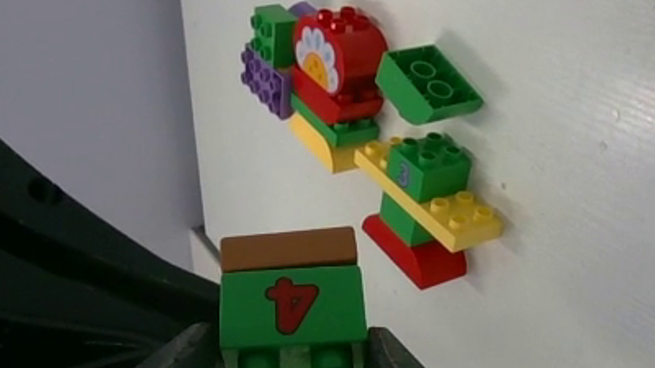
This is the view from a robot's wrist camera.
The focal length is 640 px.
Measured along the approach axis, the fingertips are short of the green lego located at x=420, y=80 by 19.6 cm.
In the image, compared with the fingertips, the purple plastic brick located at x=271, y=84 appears higher.
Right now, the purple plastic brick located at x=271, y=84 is 32.1 cm from the gripper tips.
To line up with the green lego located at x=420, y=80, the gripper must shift right.
